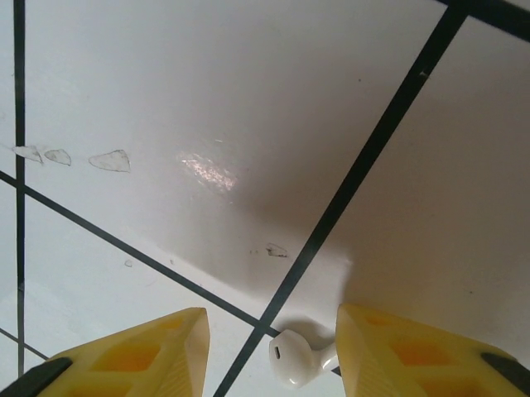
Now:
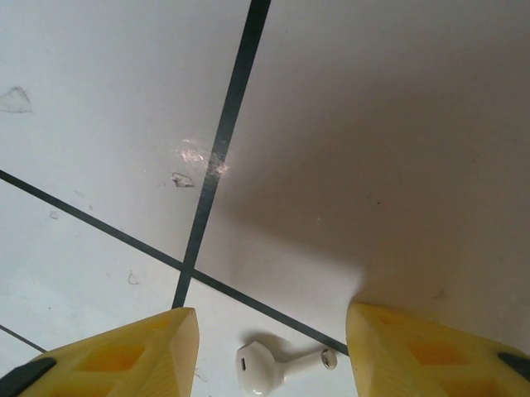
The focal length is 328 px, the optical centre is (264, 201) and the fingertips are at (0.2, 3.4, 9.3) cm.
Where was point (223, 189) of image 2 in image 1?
[318, 264]
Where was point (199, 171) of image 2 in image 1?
[294, 244]
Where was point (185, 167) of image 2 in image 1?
[281, 240]
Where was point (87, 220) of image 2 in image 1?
[165, 272]
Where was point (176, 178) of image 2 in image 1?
[271, 248]
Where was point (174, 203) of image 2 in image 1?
[264, 267]
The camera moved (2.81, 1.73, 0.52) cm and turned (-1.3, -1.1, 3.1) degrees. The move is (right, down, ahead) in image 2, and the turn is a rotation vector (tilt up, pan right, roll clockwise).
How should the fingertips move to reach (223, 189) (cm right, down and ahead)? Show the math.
Match in image 1: (318, 264)
Lens distortion: small
Corrected for the turn = (318, 264) rotated by (1.3, 1.1, -3.1) degrees = (327, 253)
Shift in x = 327 − 223 = 104 px
Pixels from centre = 327 − 264 = 63 px
Depth = (focal length × move right − pixels from centre × move ahead) ÷ shift = (328 × 2.81 − 63 × 0.52) ÷ 104 = (921.68 − 32.76) ÷ 104 = 888.92 ÷ 104 = 8.5 cm
Right of the camera = (x − centre x) × depth ÷ focal length = (223 − 264) × 8.5 ÷ 328 = -1.1 cm
Down from the camera = (y − centre y) × depth ÷ focal length = (189 − 201) × 8.5 ÷ 328 = -0.3 cm
Offset = (right, down, depth) − fingertips = (-1.1, -0.3, 8.5) − (0.2, 3.4, 9.3) = (-1.3, -3.7, -0.8) cm
Between the fingers? no
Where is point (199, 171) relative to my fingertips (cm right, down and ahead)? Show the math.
Match in image 1: (294, 244)
Lens distortion: small
Corrected for the turn = (294, 244) rotated by (1.3, 1.1, -3.1) degrees = (302, 235)
Shift in x = 302 − 199 = 103 px
Pixels from centre = 302 − 264 = 38 px
Depth = (focal length × move right − pixels from centre × move ahead) ÷ shift = (328 × 2.81 − 38 × 0.52) ÷ 103 = (921.68 − 19.76) ÷ 103 = 901.92 ÷ 103 = 8.8 cm
Right of the camera = (x − centre x) × depth ÷ focal length = (199 − 264) × 8.8 ÷ 328 = -1.7 cm
Down from the camera = (y − centre y) × depth ÷ focal length = (171 − 201) × 8.8 ÷ 328 = -0.8 cm
Offset = (right, down, depth) − fingertips = (-1.7, -0.8, 8.8) − (0.2, 3.4, 9.3) = (-1.9, -4.2, -0.5) cm
Between the fingers? no
